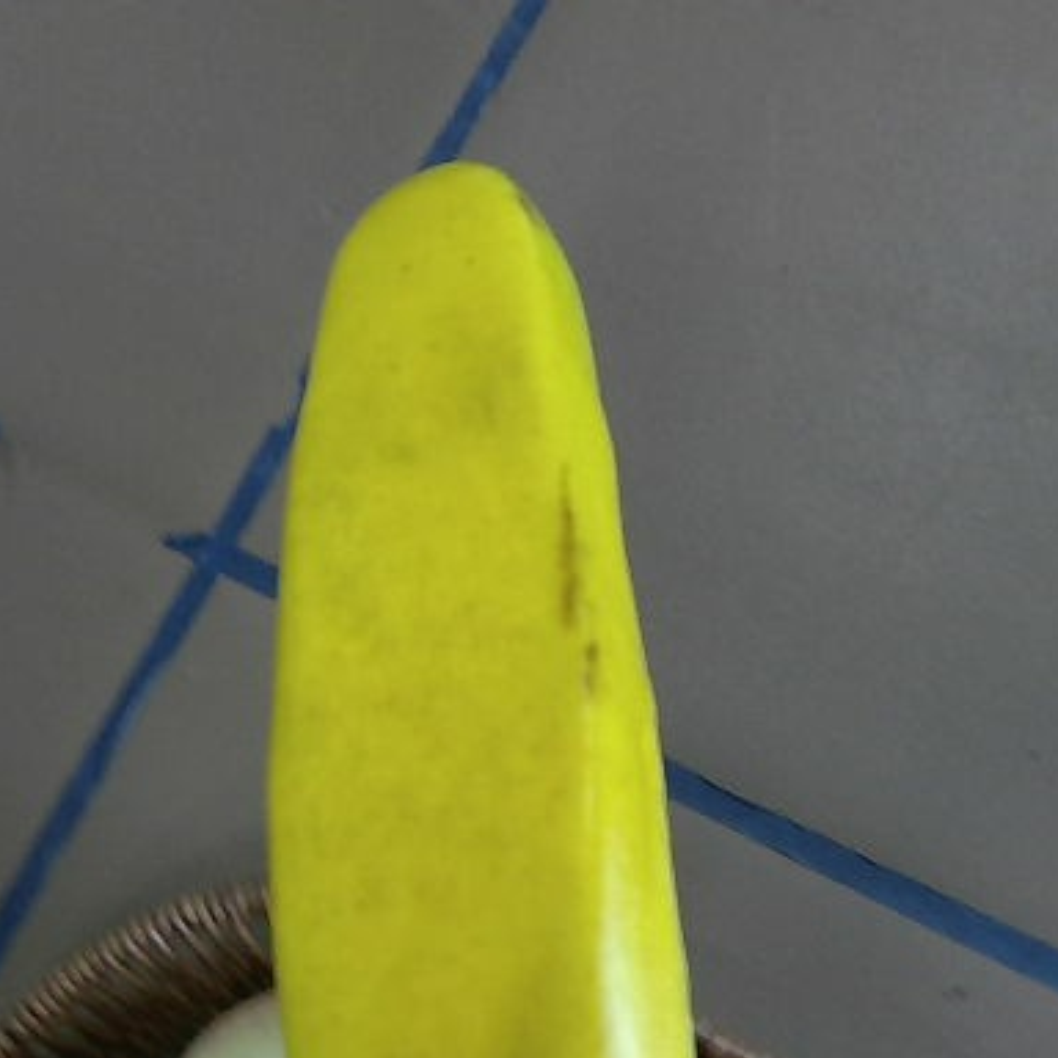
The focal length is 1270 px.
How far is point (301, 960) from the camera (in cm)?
12.6
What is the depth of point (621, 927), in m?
0.117
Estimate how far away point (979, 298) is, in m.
0.378
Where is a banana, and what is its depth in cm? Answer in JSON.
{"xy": [478, 938], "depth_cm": 11.7}
